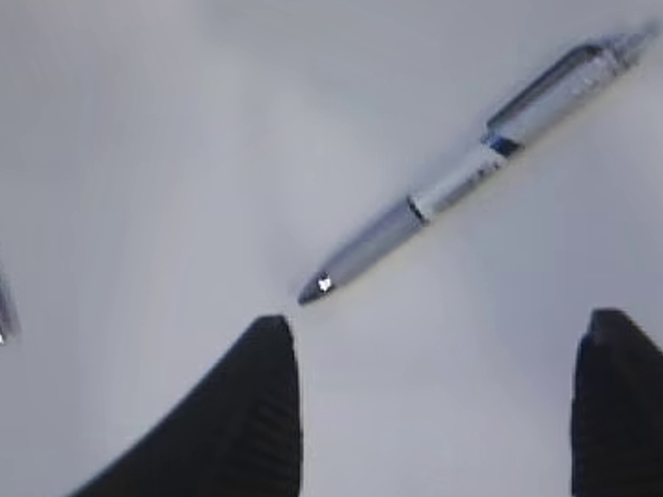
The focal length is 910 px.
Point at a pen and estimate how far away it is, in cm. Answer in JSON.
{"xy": [587, 69], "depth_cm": 29.4}
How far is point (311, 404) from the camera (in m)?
0.329
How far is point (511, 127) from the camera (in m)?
0.300
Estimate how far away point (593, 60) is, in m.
0.294
